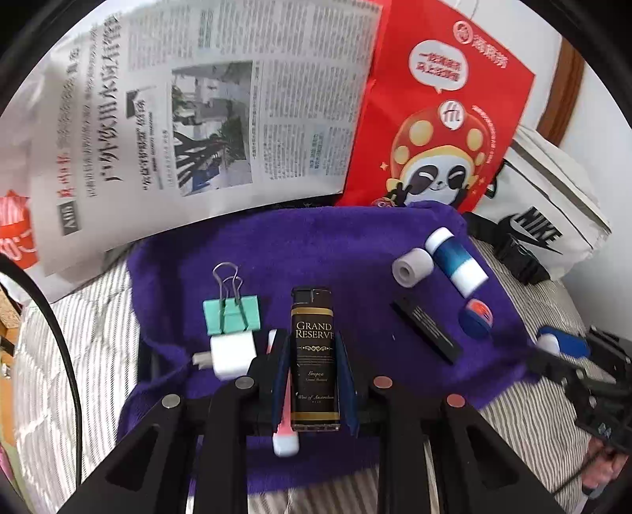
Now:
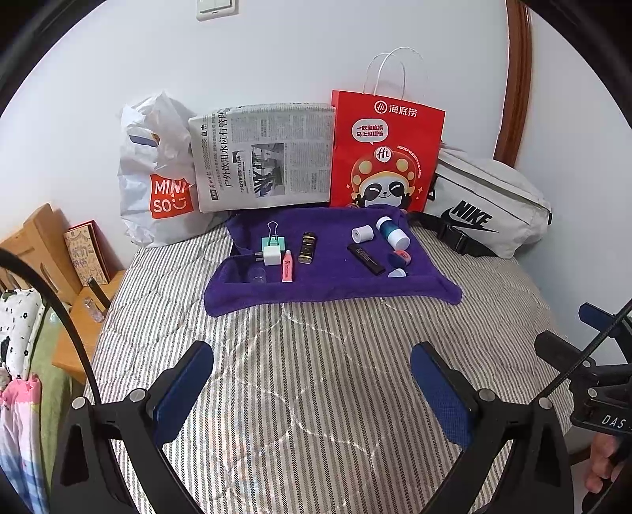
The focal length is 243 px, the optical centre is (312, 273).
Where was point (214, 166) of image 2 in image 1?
[80, 136]
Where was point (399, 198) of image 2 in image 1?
[454, 192]
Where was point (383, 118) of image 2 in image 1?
[463, 52]
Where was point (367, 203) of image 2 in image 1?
[410, 198]
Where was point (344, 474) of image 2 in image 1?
out of view
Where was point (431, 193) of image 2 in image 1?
[492, 186]
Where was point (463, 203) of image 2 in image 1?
[533, 210]
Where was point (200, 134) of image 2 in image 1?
[64, 72]
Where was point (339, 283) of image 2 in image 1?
hidden
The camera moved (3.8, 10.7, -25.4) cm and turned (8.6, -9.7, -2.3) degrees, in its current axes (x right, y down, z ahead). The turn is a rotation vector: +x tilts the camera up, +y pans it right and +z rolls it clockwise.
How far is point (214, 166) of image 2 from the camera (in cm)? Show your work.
Same point in image 1: (80, 136)
Lens distortion: too large to triangulate
Depth ≈ 37.6 cm
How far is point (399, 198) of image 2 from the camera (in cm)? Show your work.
Same point in image 1: (454, 192)
Lens distortion: too large to triangulate
Depth ≈ 49.3 cm
